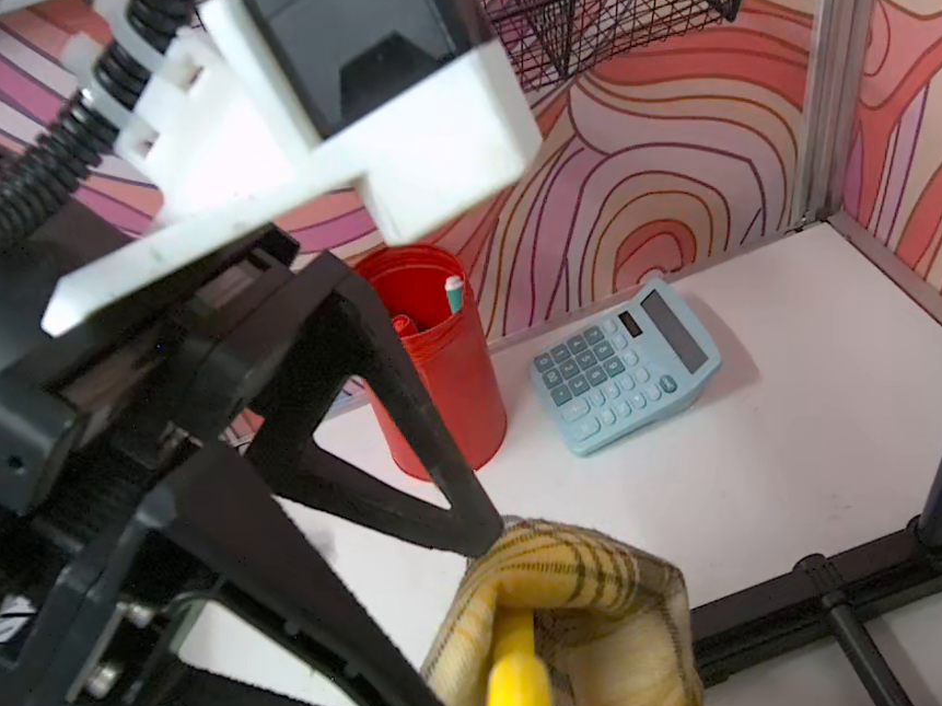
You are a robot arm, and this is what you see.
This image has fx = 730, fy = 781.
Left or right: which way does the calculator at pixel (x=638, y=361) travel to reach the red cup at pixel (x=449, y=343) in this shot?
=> Left
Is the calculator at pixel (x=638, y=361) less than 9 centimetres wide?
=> No
